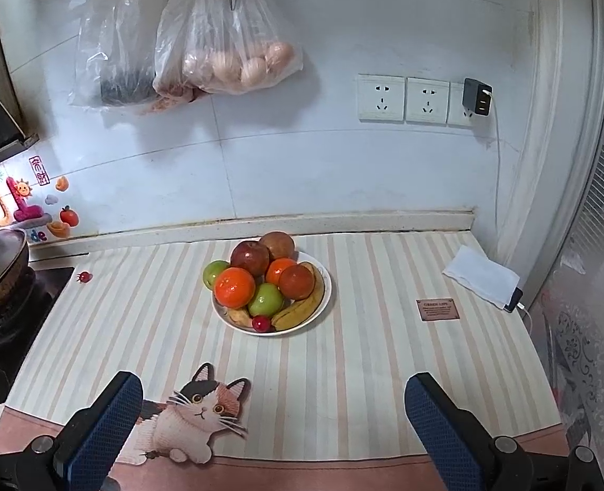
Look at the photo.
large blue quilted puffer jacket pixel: Not in view.
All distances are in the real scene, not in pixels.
line length the point at <471, 276> to the point at <337, 276>: 26.9 cm.
the point at <232, 481>-the point at <295, 314> closer to camera: The point at <232, 481>.
depth at the folded white cloth: 57.5 cm.
